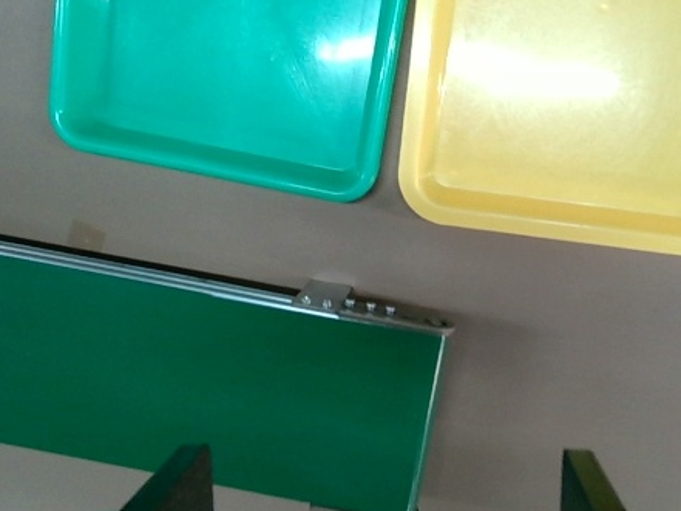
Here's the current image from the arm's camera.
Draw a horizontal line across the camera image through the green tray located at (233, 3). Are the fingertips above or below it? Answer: below
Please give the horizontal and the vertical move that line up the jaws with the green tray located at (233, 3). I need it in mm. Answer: 134 mm left, then 208 mm up
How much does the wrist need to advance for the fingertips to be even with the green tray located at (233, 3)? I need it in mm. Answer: approx. 309 mm
